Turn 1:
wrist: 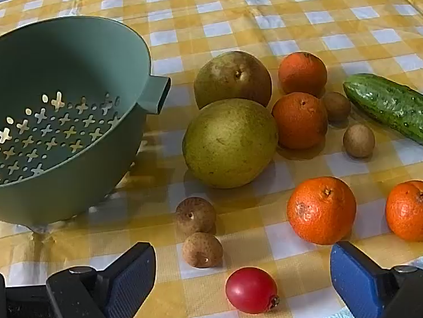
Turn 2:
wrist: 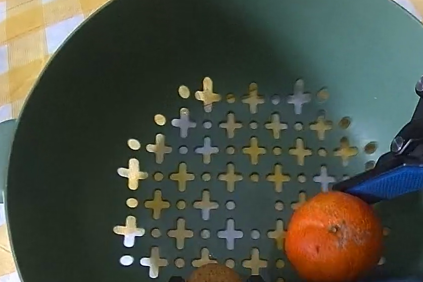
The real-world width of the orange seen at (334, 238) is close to 4.3 centimetres.
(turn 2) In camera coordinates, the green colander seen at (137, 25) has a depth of 15.9 centimetres.
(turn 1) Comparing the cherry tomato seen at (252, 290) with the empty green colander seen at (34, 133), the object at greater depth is the empty green colander.
